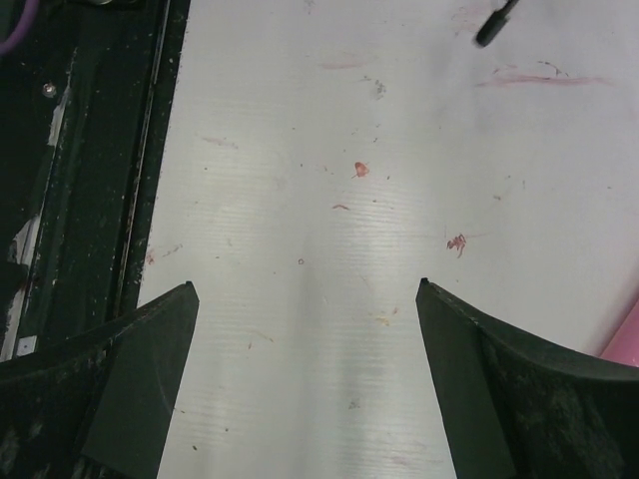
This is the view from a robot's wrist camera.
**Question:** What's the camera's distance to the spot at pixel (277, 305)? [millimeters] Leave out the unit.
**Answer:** 284

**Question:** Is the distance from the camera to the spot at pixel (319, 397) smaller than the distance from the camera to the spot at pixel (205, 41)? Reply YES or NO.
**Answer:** YES

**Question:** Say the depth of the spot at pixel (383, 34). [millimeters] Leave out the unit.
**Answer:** 336

